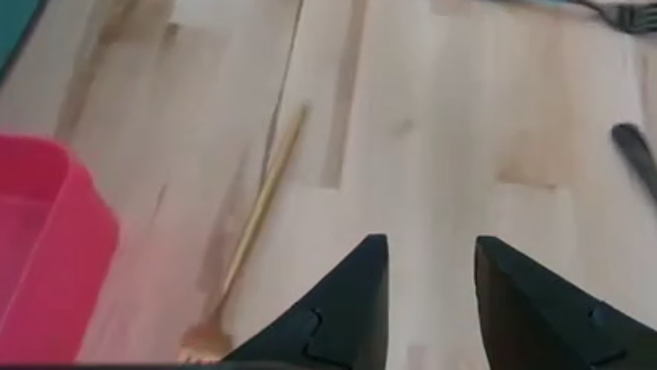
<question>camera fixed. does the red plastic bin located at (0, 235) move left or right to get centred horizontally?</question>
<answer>right</answer>
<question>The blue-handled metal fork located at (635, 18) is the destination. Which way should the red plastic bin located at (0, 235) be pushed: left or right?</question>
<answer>right</answer>
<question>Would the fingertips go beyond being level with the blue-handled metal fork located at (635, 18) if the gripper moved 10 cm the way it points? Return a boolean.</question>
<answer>false</answer>
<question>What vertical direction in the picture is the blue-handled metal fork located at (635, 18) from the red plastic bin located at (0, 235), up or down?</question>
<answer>up</answer>
